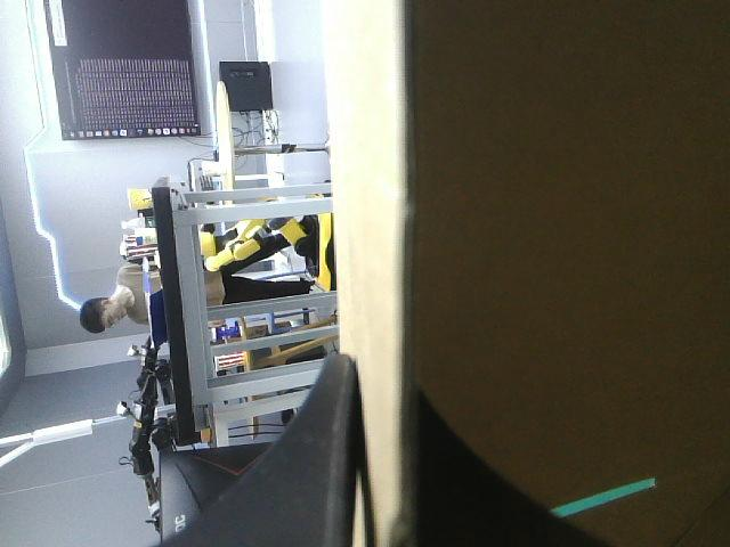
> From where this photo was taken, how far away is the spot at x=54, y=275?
644.9cm
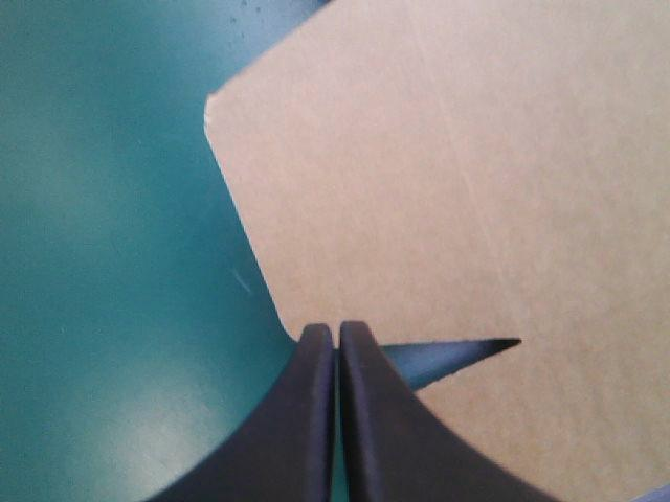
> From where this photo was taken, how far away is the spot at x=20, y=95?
30.5cm
